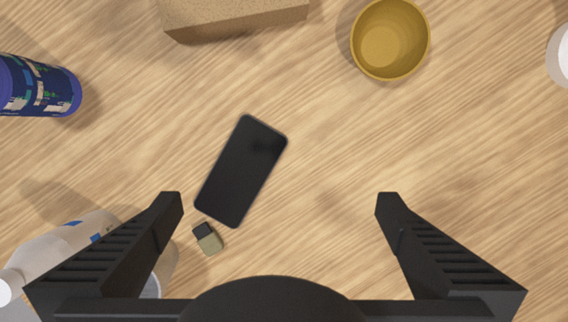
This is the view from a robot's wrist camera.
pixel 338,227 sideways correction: right 7.9 centimetres
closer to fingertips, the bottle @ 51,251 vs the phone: the phone
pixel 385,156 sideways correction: right 14.0 centimetres
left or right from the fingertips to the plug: left
